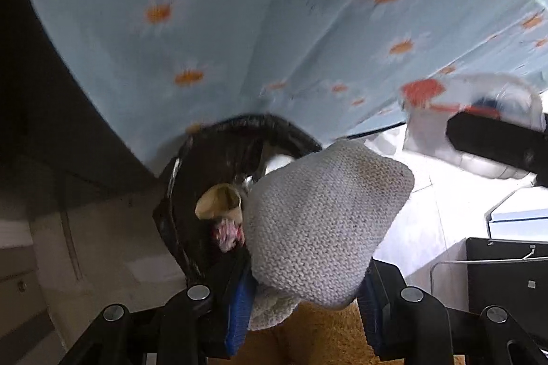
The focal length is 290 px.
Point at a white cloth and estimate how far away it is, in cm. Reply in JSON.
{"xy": [318, 217], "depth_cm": 8.8}
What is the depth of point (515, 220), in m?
1.21
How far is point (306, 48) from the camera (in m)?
0.21
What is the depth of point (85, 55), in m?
0.11
